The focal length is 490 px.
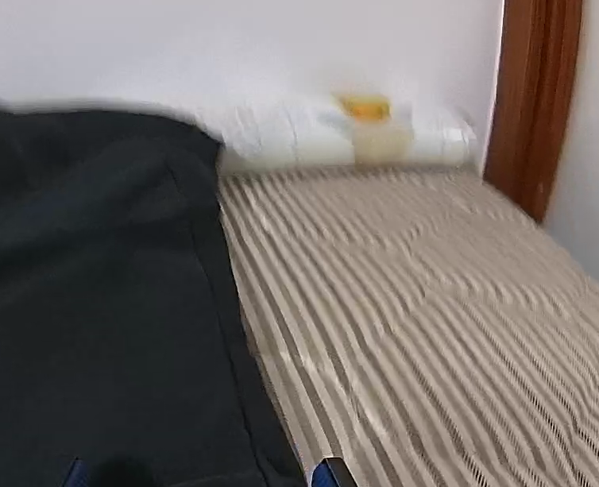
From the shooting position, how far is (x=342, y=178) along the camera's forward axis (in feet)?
1.248

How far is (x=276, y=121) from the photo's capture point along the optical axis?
0.369m

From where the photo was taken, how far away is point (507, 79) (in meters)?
0.444

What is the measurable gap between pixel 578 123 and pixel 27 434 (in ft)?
1.640

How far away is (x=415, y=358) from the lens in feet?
0.718

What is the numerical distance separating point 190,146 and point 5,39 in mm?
174

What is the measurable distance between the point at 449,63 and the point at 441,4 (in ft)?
0.195

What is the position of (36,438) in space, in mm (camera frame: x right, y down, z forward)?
(-85, 62, 134)

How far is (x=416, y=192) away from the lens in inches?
14.74

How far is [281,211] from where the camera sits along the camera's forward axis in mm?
324

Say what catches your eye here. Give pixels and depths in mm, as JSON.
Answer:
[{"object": "striped bed cover", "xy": [508, 358], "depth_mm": 225}]

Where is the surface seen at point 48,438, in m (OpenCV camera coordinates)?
(-0.081, 0.062, 0.134)

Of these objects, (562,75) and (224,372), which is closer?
(224,372)

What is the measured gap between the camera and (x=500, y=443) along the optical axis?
181 millimetres

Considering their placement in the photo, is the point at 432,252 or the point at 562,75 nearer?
the point at 432,252

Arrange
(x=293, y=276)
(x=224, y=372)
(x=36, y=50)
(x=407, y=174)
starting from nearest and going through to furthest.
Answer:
(x=224, y=372) < (x=293, y=276) < (x=36, y=50) < (x=407, y=174)

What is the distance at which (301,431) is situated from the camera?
0.586ft

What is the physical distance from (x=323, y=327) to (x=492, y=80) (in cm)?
36.7
